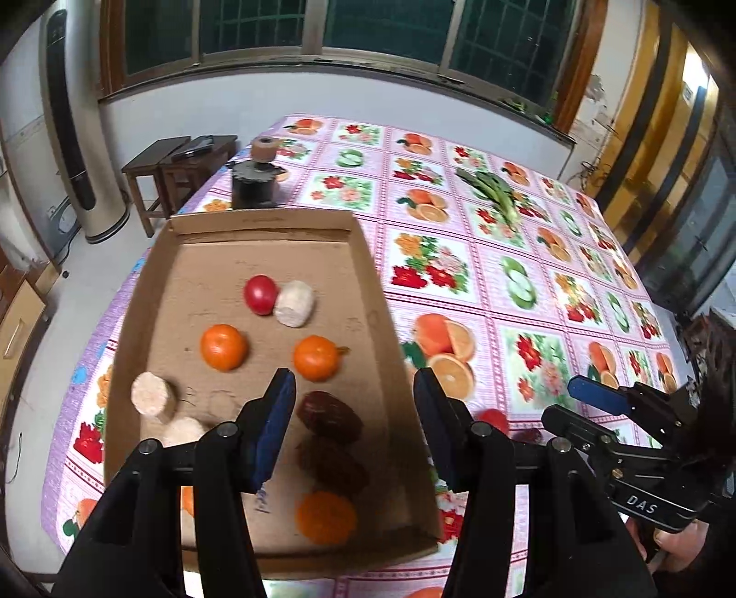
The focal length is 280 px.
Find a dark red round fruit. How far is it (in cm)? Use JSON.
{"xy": [259, 291], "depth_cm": 21.9}
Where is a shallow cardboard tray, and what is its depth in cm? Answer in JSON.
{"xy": [200, 262], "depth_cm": 25.8}
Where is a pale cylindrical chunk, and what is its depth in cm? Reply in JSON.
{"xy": [152, 397], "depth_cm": 15.1}
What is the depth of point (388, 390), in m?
0.206
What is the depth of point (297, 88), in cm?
103.1
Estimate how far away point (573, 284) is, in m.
0.342
